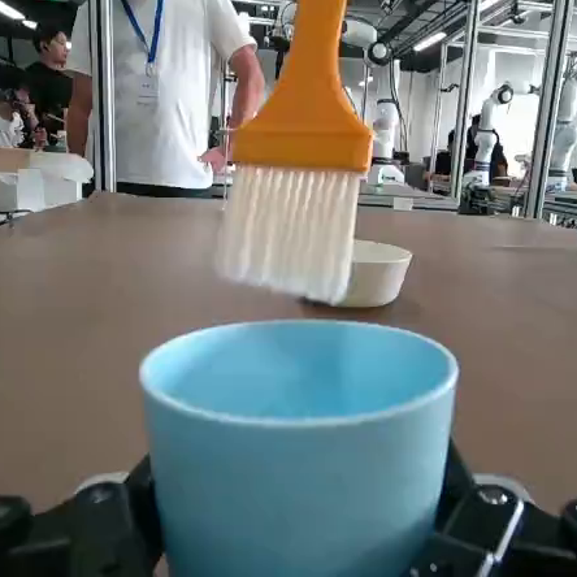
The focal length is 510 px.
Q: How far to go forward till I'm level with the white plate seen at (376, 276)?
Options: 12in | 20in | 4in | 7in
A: 12in
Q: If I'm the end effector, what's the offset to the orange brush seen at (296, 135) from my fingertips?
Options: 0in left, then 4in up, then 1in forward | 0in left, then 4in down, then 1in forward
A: 0in left, then 4in up, then 1in forward
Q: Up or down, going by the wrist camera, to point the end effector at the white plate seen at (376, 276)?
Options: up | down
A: up
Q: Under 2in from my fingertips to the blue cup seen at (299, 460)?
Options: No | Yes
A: No
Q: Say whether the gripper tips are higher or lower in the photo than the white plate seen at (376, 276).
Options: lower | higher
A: lower
